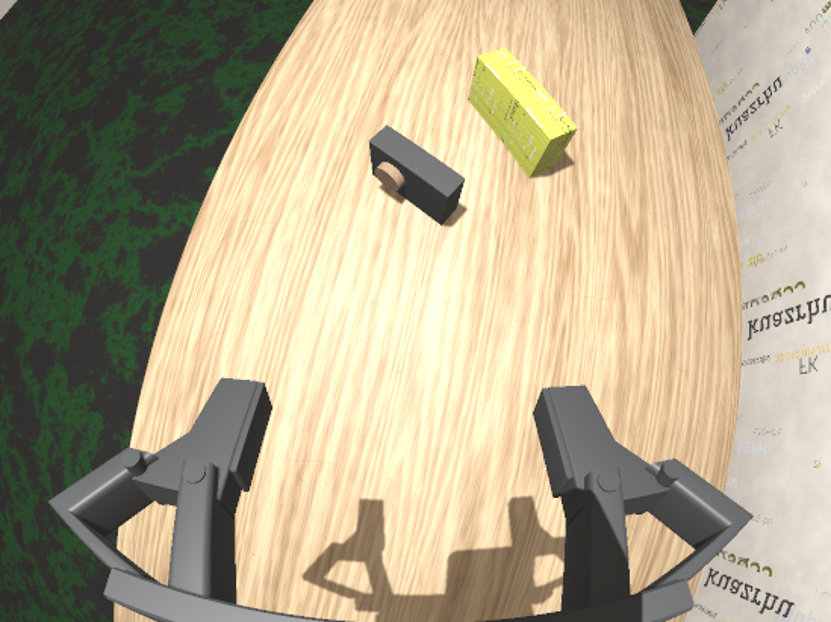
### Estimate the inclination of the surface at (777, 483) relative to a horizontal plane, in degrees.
Roughly 90°.

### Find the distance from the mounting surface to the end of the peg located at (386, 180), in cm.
Roughly 0.8 cm.

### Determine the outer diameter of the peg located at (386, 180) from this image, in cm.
Roughly 2.5 cm.

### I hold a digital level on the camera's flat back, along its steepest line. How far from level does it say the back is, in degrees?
Roughly 12°.

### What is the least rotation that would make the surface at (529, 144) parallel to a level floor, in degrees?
Roughly 90°.

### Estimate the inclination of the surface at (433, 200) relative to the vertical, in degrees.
Roughly 0°.

